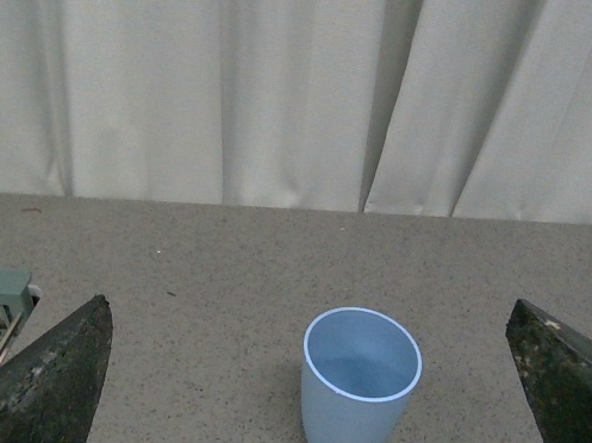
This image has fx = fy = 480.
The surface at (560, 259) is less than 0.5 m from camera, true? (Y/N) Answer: N
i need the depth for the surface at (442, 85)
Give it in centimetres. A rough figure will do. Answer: 57 cm
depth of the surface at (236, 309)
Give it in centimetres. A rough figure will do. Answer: 49 cm
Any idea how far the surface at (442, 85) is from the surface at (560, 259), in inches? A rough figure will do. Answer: 11 in
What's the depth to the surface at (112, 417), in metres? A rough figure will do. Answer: 0.37 m
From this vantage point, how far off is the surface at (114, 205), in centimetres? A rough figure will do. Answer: 63 cm
